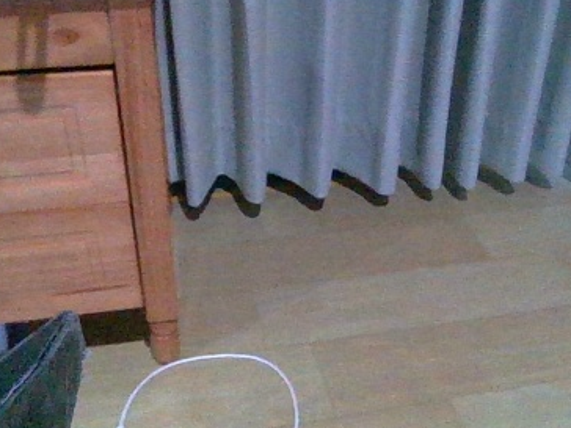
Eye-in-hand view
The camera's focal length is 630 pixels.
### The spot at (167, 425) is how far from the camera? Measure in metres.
0.771 m

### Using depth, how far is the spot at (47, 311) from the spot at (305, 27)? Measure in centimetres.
53.5 cm

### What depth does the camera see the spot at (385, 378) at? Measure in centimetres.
85.0 cm

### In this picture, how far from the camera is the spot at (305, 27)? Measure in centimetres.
92.3 cm

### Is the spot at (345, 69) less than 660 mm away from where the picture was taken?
no

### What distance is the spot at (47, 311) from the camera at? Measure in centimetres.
71.5 cm

